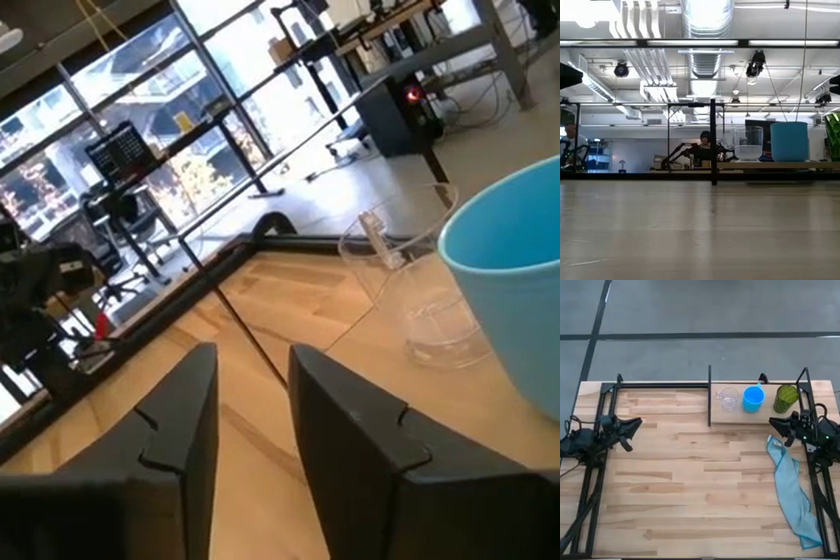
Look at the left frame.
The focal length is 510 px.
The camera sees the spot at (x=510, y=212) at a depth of 0.24 m.
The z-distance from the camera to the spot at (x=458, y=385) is 0.29 m.
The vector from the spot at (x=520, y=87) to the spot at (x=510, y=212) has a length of 3.60 m.
